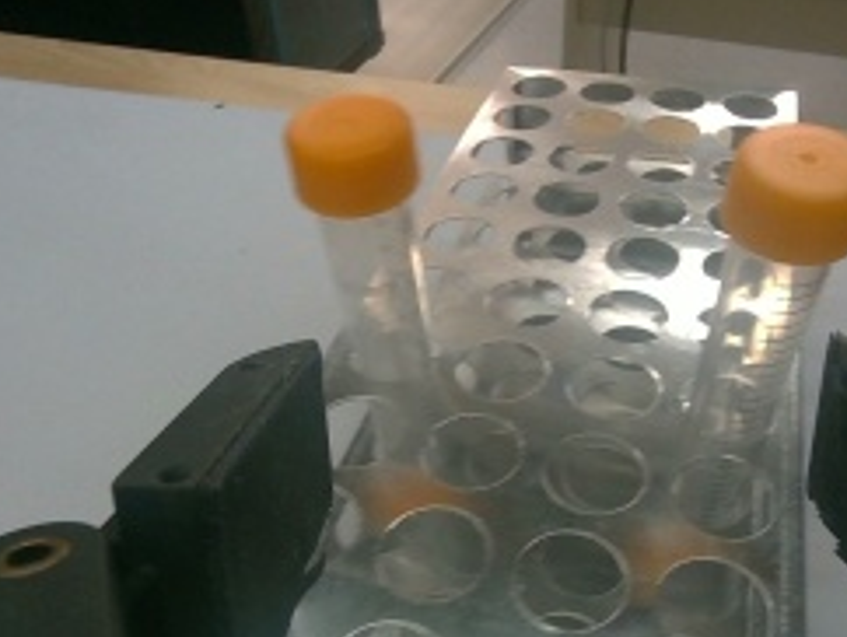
Suppose the orange cap seen at (351,138) and the orange-capped tube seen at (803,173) switched positions. On which side of the orange-capped tube would the orange cap seen at (351,138) then be, left or right?
Answer:
Right
Pulling a string tight with the orange cap seen at (351,138) as the anchor and the orange-capped tube as the far end, which way does it stretch in the image, right or left?
Answer:
Right
